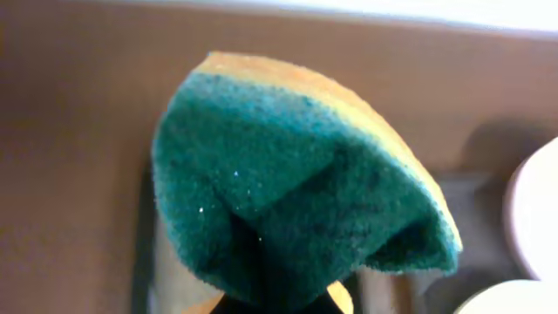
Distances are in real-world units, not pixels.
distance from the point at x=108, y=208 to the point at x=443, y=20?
About 46.7 cm.

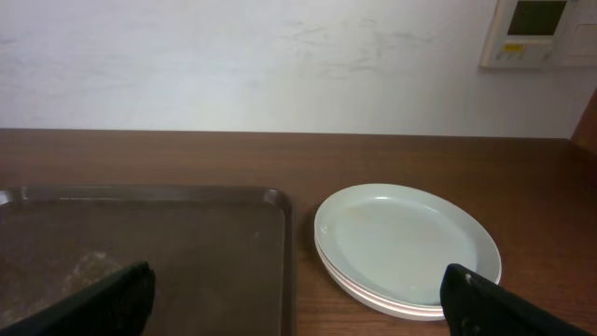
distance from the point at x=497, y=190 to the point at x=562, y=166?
About 18.1 cm.

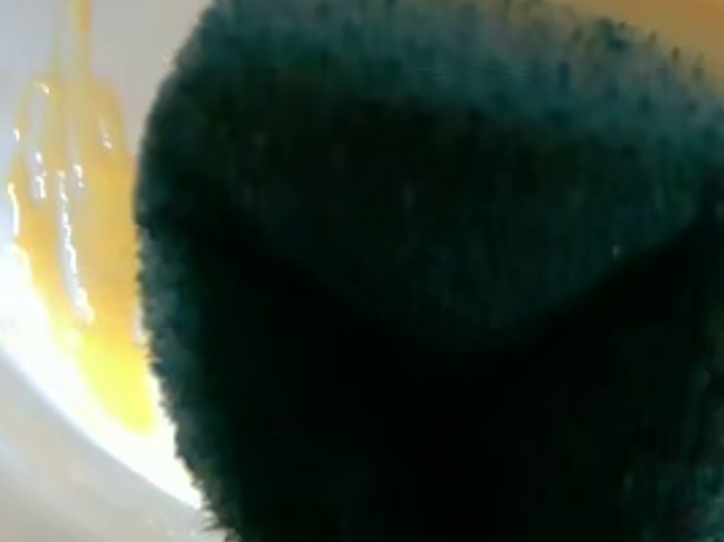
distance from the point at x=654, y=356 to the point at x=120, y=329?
About 10.0 cm.

